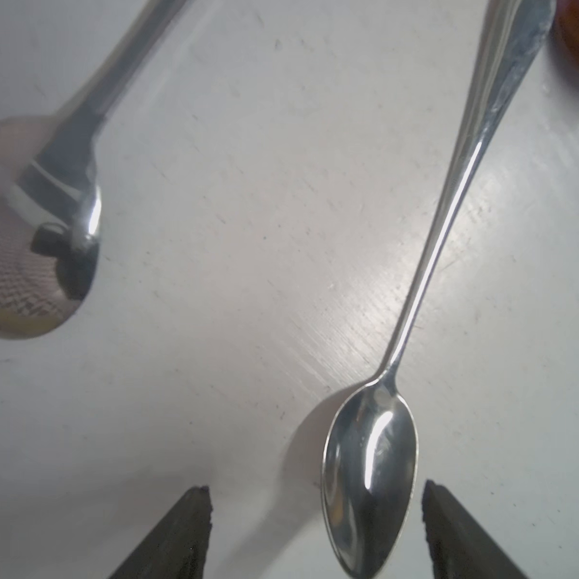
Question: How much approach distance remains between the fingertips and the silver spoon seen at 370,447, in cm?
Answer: 1.5 cm

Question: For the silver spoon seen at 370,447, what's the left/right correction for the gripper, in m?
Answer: Right: 0.023 m

